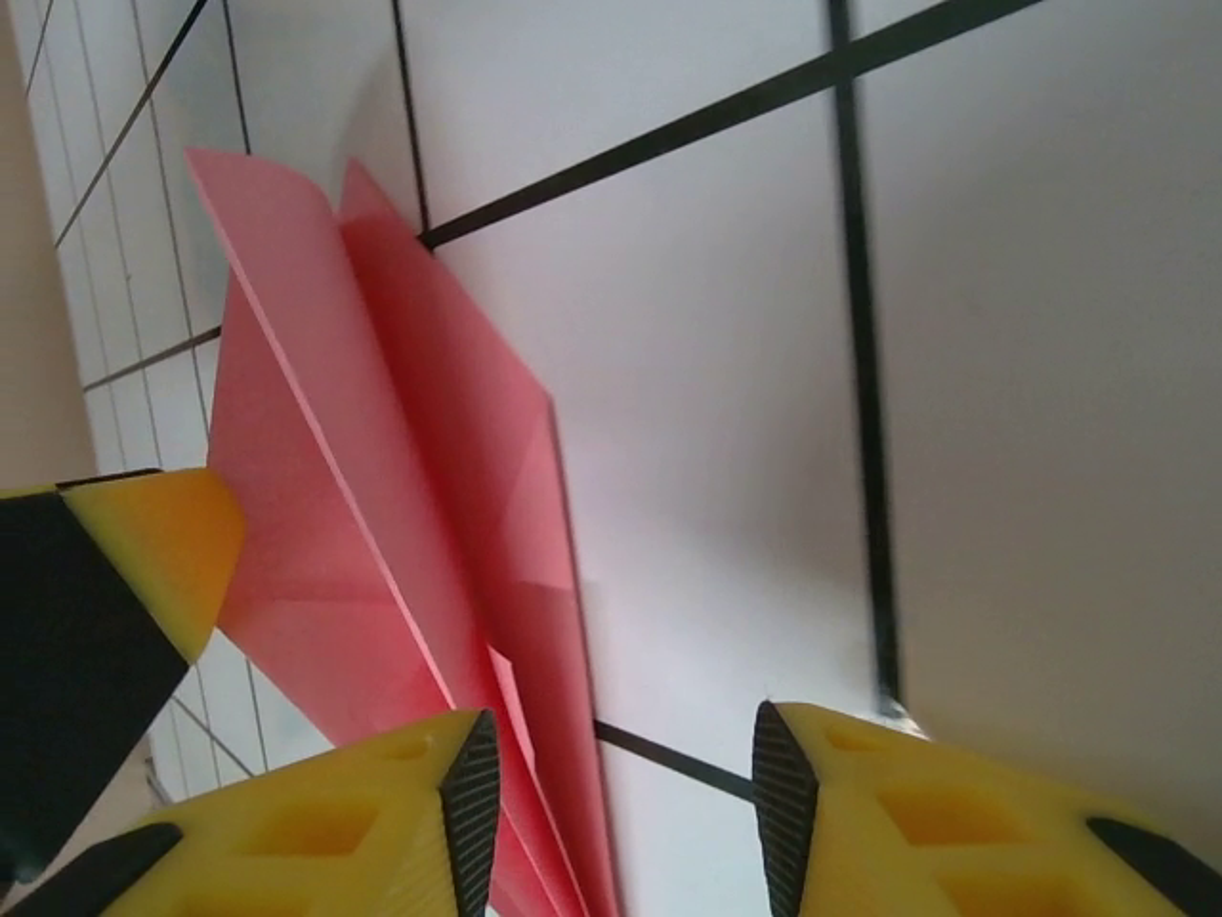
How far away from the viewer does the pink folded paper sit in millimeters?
About 153 millimetres
